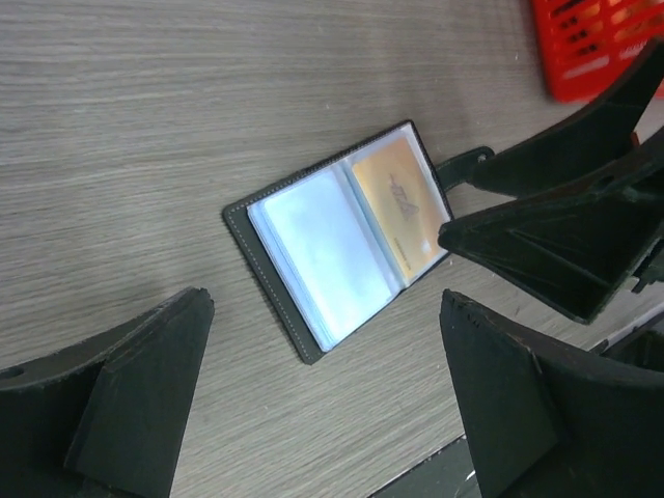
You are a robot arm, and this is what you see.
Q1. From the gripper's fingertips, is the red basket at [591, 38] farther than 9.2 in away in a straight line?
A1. Yep.

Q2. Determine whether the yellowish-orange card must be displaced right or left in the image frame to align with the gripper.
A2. Left.

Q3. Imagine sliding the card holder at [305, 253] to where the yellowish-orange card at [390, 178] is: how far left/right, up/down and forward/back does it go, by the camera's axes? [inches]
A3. 2.1 in to the right, then 2.0 in up, then 1.3 in forward.

